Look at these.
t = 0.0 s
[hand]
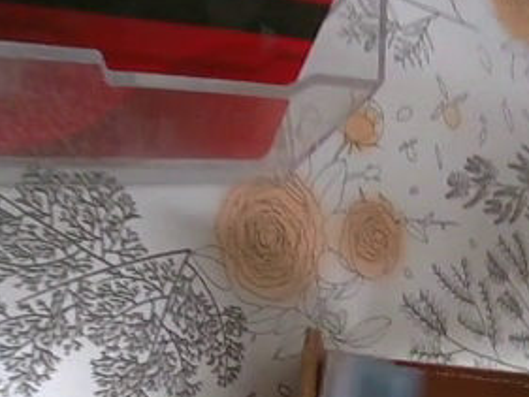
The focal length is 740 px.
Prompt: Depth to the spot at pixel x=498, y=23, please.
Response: 305 mm

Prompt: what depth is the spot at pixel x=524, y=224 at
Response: 299 mm

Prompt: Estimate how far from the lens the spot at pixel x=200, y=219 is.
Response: 209 mm

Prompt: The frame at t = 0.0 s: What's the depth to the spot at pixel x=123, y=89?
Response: 156 mm

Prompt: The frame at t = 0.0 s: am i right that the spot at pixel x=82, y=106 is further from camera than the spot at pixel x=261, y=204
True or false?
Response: False

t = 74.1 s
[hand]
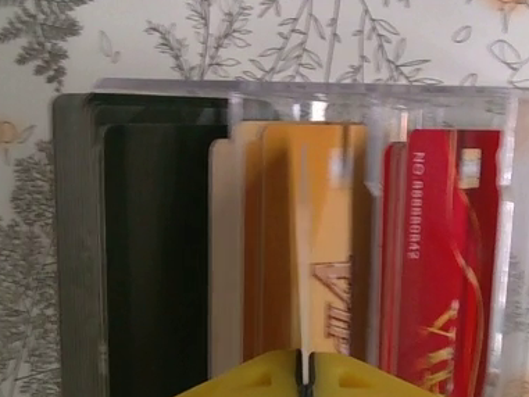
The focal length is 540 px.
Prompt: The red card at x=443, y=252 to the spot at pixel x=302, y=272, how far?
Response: 39 mm

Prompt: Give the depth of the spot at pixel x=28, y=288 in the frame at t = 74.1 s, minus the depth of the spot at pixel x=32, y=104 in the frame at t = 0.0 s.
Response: 71 mm

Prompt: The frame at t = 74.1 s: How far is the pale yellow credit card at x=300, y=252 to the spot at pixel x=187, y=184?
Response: 32 mm

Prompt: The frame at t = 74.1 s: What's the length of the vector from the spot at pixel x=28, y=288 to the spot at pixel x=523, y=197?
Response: 189 mm

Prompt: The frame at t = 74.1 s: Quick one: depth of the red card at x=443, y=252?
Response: 142 mm

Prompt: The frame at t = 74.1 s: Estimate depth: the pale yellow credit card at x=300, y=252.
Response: 132 mm

